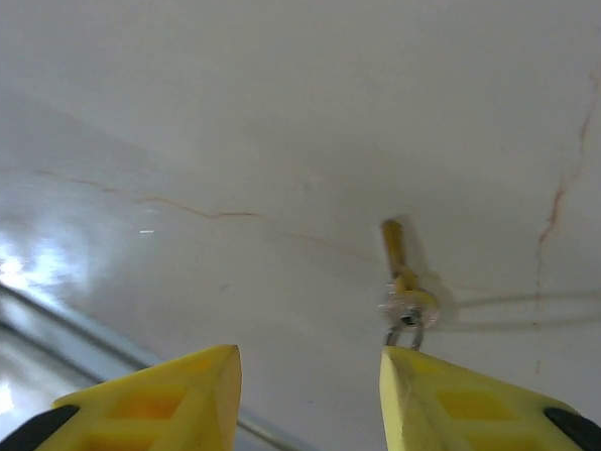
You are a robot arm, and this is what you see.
Operator: hey which is further back, point [133, 227] or the key at [403, 284]
Robot: point [133, 227]
Operator: I'm wondering how far point [276, 49] is from the key at [403, 284]. (in centimetres)
Robot: 7.0 cm
Operator: Which one is closer to the lens, point [151, 243] or point [447, 76], in this image?
Robot: point [447, 76]
